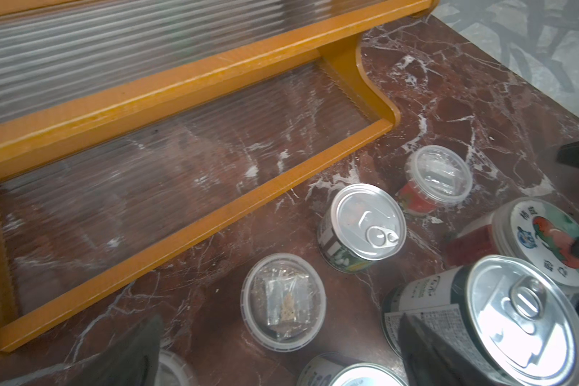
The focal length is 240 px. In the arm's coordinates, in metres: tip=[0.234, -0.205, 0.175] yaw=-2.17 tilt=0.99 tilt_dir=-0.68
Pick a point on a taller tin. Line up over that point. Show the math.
Taller tin: at (517, 325)
Going straight down, the gripper lands at: (262, 333)
Error right in the picture ~ 0.160 m
Error up in the picture ~ 0.003 m
Picture right, in the arm's axes = (cos(yaw), sin(yaw)) = (cos(-2.17), sin(-2.17)) = (-0.564, -0.826)
Picture up, in the arm's axes = (-sin(yaw), cos(yaw)) = (0.826, -0.564)
Move = error right * picture right + error up * picture up = 0.160 * (-0.564, -0.826) + 0.003 * (0.826, -0.564) = (-0.088, -0.134) m
New position = tip + move = (0.234, -0.205) + (-0.088, -0.134) = (0.146, -0.339) m
Length of the move = sqrt((-0.088)**2 + (-0.134)**2) = 0.160 m
Lined up before moving (within 0.02 m)? 0.160 >= 0.02, so no
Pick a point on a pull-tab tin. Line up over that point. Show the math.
Pull-tab tin: at (364, 224)
Going straight down, the gripper lands at: (262, 333)
Error right in the picture ~ 0.099 m
Error up in the picture ~ 0.088 m
Picture right, in the arm's axes = (cos(yaw), sin(yaw)) = (cos(-2.17), sin(-2.17)) = (-0.564, -0.826)
Picture up, in the arm's axes = (-sin(yaw), cos(yaw)) = (0.826, -0.564)
Move = error right * picture right + error up * picture up = 0.099 * (-0.564, -0.826) + 0.088 * (0.826, -0.564) = (0.017, -0.131) m
New position = tip + move = (0.234, -0.205) + (0.017, -0.131) = (0.251, -0.336) m
Length of the move = sqrt(0.017**2 + (-0.131)**2) = 0.132 m
Lined up before moving (within 0.02 m)? 0.132 >= 0.02, so no
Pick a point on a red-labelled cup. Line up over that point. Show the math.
Red-labelled cup: at (436, 179)
Going straight down, the gripper lands at: (262, 333)
Error right in the picture ~ 0.193 m
Error up in the picture ~ 0.141 m
Picture right, in the arm's axes = (cos(yaw), sin(yaw)) = (cos(-2.17), sin(-2.17)) = (-0.564, -0.826)
Picture up, in the arm's axes = (-sin(yaw), cos(yaw)) = (0.826, -0.564)
Move = error right * picture right + error up * picture up = 0.193 * (-0.564, -0.826) + 0.141 * (0.826, -0.564) = (0.008, -0.239) m
New position = tip + move = (0.234, -0.205) + (0.008, -0.239) = (0.242, -0.444) m
Length of the move = sqrt(0.008**2 + (-0.239)**2) = 0.239 m
Lined up before moving (within 0.02 m)? 0.239 >= 0.02, so no
